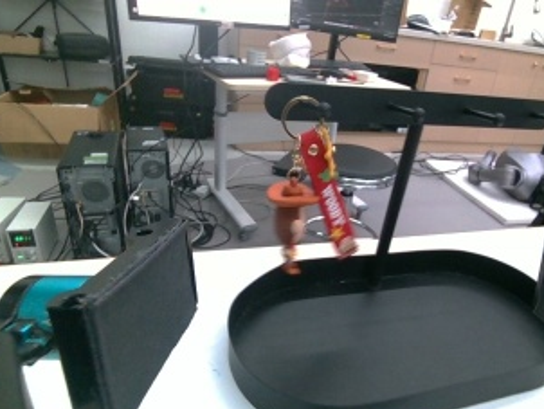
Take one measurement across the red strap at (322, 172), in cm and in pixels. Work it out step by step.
Physical size ≈ 9.8 cm
Edge pixels: (310, 129), (347, 254)
Size in the image = √((347 − 310)² + (254 − 129)²) = 130 px
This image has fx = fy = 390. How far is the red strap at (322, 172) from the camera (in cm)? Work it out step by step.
Depth = focal length × physical size / size in the image = 390 × 9.8 / 130 = 29.4 cm
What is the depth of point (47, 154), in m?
2.094
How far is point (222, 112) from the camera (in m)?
1.674
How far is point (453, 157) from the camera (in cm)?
297.2
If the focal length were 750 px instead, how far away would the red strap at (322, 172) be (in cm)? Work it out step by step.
Depth = focal length × physical size / size in the image = 750 × 9.8 / 130 = 56.5 cm
